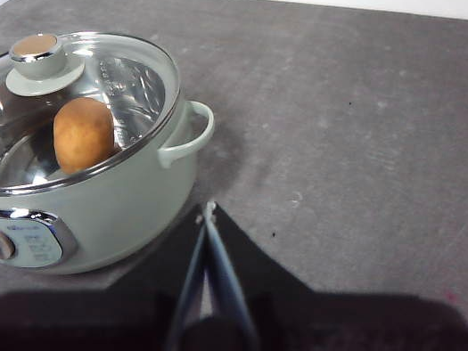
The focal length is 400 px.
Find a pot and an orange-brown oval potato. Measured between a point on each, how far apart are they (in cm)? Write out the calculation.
Pot: at (28, 215), depth ~ 31.2 cm
Orange-brown oval potato: at (84, 128), depth ~ 39.6 cm
Difference in the image plane ~ 7.1 cm
Depth difference = 39.6 - 31.2 = 8.4 cm
Straight-line distance = sqrt(difference in the image plane**2 + depth difference**2) = sqrt(7.1**2 + 8.4**2) = 11.0 cm
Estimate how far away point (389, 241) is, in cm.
38.9
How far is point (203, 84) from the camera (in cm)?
61.7
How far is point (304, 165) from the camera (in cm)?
47.4
